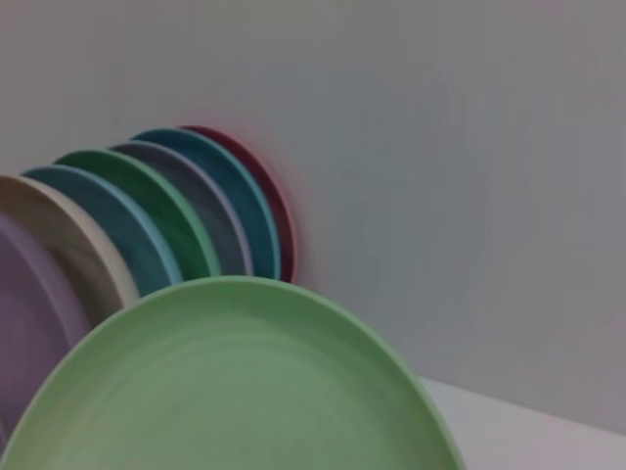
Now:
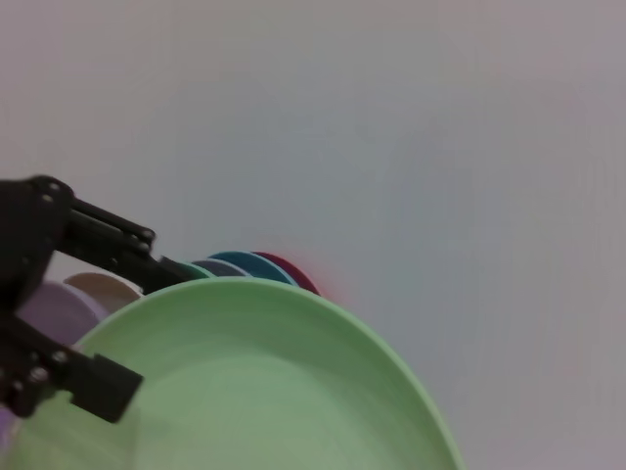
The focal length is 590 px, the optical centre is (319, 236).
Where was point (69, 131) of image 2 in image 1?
out of view
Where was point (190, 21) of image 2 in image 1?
out of view
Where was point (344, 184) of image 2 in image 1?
[288, 45]
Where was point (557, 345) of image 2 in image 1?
[526, 215]
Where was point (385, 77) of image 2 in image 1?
out of view
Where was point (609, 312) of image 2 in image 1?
[584, 179]
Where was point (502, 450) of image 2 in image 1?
[468, 319]
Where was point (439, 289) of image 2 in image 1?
[402, 163]
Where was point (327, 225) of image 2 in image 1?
[272, 95]
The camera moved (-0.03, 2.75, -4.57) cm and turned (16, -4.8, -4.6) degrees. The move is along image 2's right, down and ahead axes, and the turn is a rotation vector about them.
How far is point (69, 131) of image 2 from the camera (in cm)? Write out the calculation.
Match in image 1: out of view, so can't triangulate
Estimated depth ≈ 59.8 cm
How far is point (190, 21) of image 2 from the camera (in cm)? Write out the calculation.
Match in image 1: out of view, so can't triangulate
Estimated depth ≈ 53.7 cm
